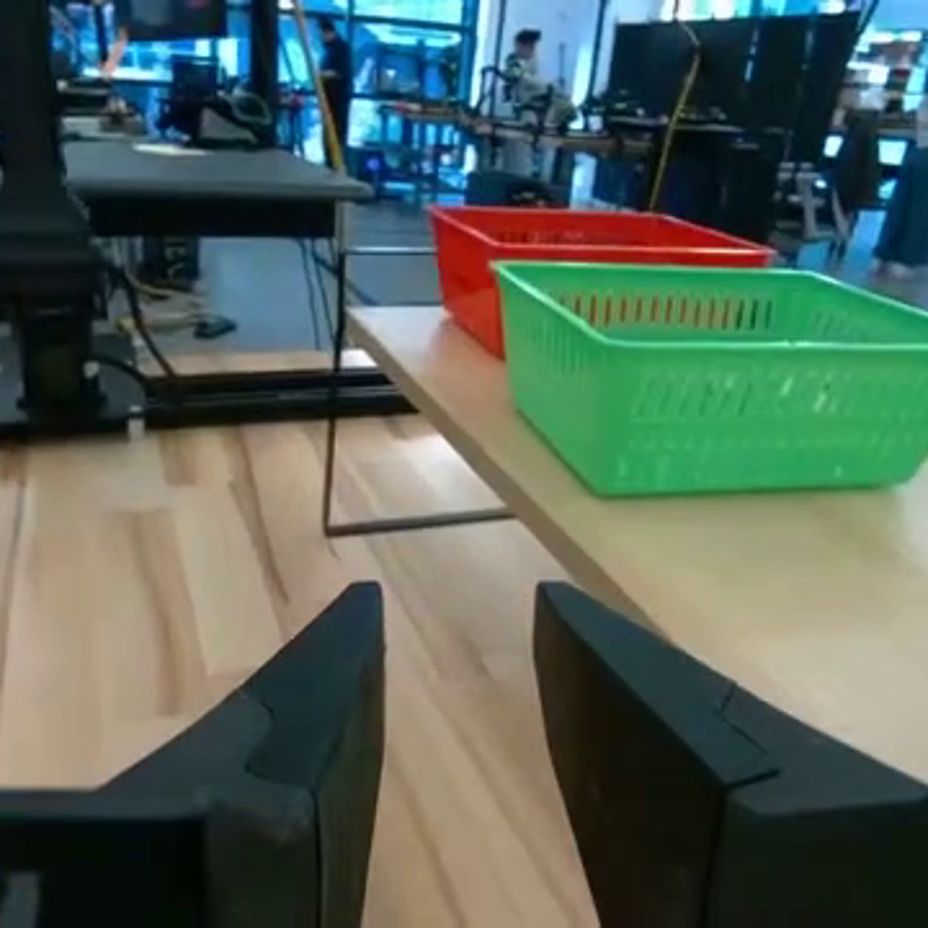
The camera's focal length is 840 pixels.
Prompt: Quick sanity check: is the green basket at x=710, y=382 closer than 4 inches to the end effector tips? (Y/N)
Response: N

